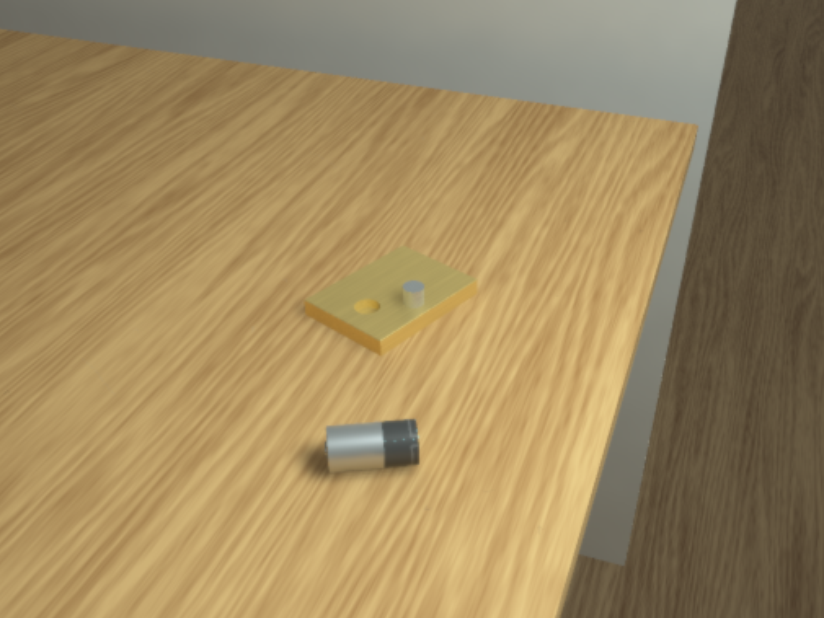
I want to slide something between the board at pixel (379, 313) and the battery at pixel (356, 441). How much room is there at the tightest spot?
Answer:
0.09 metres
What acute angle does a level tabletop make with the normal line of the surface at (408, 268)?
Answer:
90 deg
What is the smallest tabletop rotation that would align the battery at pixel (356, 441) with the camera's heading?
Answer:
84 deg
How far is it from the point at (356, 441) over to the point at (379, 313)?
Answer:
0.14 metres
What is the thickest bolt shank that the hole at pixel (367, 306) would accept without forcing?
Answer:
0.02 metres
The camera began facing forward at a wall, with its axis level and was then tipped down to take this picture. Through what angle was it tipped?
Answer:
34 deg
